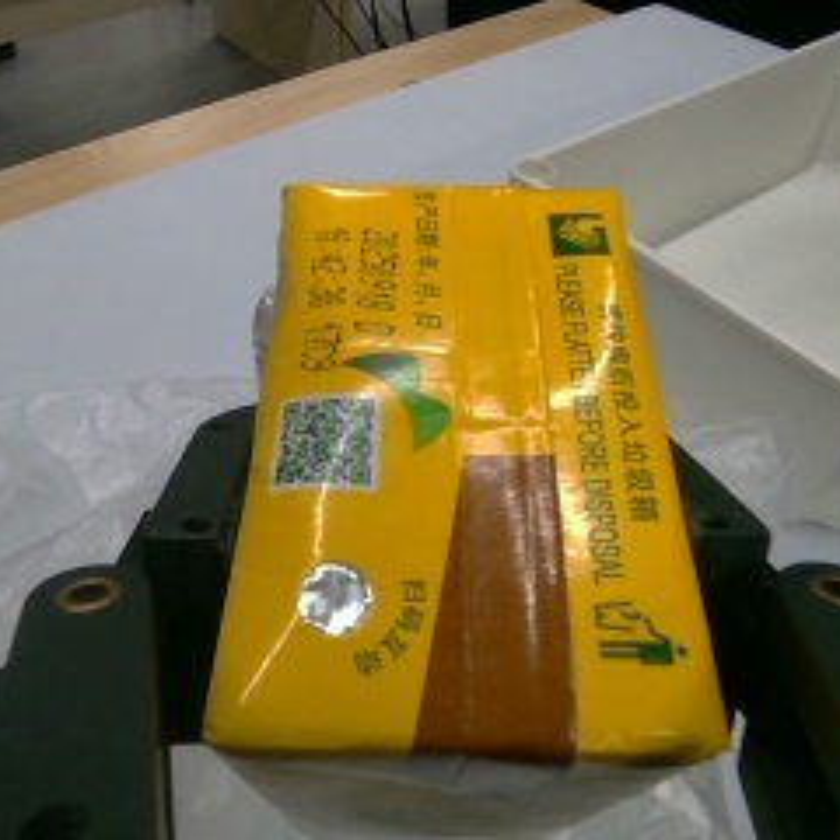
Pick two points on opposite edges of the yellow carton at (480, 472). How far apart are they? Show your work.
Actual size ~ 4.3 cm
Edge pixels: (253, 466), (673, 478)
Apparent size = sqrt((673 - 253)**2 + (478 - 466)**2) = 420 px
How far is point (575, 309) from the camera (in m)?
0.088
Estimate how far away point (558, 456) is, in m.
0.078
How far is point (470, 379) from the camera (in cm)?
8.3
